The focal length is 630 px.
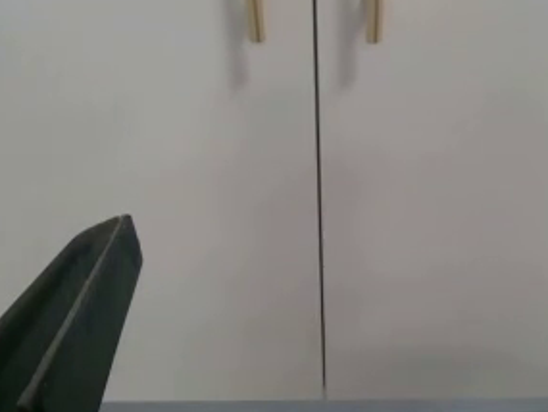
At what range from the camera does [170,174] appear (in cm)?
54.6

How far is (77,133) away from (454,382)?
1.573 feet

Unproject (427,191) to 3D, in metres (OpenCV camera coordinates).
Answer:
(0.135, -0.012, 0.541)

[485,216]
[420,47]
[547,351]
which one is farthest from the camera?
[547,351]

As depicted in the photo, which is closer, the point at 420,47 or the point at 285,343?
the point at 420,47

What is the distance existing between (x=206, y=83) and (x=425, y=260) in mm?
262

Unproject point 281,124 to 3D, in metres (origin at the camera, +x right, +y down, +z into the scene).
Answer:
(0.008, -0.064, 0.511)

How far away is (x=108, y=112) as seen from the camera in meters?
0.513

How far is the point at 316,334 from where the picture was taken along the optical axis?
0.658 metres

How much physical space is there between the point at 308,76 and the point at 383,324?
28.6 cm

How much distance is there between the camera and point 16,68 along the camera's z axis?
496mm

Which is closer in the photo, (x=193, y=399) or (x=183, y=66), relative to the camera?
(x=183, y=66)

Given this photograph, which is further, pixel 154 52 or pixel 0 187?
pixel 0 187

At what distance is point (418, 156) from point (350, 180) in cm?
6.0

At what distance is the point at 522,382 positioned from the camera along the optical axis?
0.689m

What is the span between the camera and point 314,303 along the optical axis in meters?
0.630

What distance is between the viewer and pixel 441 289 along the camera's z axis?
2.005 feet

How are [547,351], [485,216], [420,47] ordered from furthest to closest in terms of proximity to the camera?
[547,351] → [485,216] → [420,47]

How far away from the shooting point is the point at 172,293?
628 mm

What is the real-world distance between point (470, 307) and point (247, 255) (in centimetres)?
23.4

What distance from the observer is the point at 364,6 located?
0.453m

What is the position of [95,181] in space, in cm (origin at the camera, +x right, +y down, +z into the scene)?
(-15.1, -1.9, 55.4)

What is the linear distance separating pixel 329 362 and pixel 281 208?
21.9 centimetres
